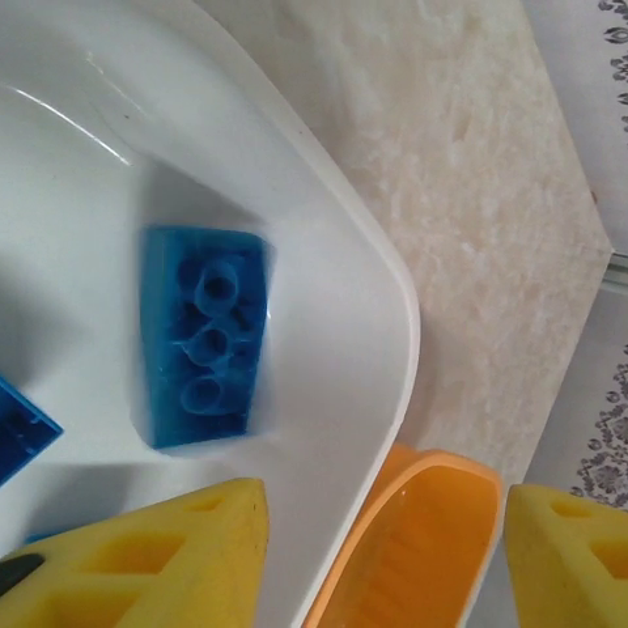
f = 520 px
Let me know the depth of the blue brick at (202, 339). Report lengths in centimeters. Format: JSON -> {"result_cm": 15.8}
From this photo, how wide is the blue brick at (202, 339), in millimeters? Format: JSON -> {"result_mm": 38}
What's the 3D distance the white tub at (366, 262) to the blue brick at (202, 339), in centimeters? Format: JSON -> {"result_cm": 5.6}
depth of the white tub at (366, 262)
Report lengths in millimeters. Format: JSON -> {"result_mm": 150}
